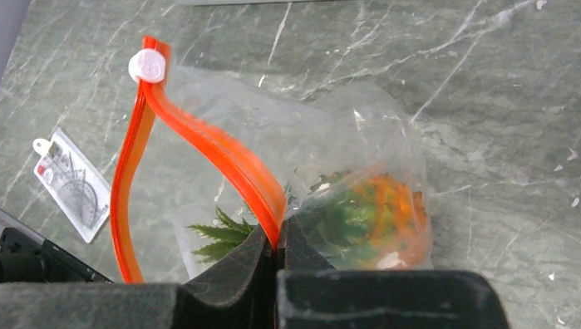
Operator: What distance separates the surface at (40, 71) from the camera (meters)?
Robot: 0.602 meters
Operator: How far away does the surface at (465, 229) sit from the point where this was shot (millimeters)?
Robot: 331 millimeters
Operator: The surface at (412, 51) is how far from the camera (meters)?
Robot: 0.378 meters
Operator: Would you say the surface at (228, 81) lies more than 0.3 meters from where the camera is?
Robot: yes
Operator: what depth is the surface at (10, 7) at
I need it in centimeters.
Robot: 63.5 centimeters
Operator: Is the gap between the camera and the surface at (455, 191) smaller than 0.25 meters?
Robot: no
